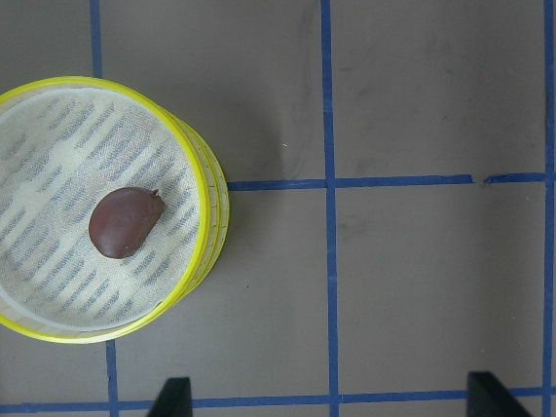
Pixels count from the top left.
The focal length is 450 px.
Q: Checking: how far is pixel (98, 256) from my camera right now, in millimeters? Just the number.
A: 408
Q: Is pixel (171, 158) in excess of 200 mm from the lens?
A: yes
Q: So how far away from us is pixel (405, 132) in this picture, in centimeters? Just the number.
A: 47.7
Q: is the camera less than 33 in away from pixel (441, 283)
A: yes
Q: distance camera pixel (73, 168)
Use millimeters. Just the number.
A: 403
